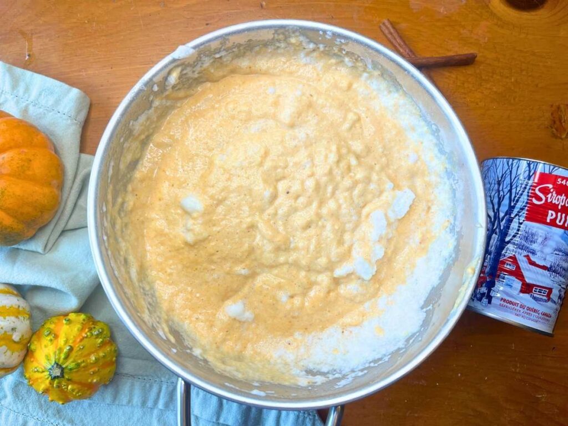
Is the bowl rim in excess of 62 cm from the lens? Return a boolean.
False
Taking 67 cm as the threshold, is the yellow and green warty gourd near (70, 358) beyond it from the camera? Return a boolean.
False
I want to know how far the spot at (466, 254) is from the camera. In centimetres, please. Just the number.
51.1
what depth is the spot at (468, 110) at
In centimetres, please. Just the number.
55.8
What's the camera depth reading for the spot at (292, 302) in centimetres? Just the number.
52.8
